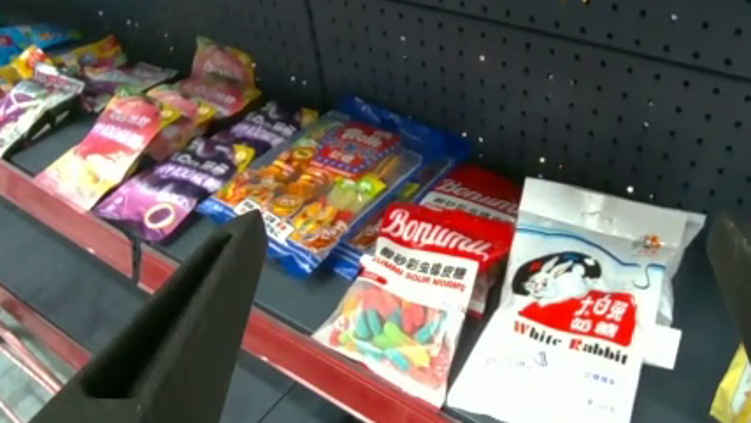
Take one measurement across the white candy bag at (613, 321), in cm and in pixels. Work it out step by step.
Actual size ≈ 14.1 cm
Edges: (502, 291), (678, 339)
Apparent size = √((678 − 502)² + (339 − 291)²) = 182 px
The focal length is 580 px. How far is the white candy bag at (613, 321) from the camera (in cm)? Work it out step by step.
Depth = focal length × actual size / apparent size = 580 × 14.1 / 182 = 44.9 cm
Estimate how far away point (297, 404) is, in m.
0.872
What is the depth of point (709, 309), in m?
0.497
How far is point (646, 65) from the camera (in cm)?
48.2
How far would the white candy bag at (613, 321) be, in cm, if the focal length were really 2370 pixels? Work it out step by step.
Depth = focal length × actual size / apparent size = 2370 × 14.1 / 182 = 183.6 cm
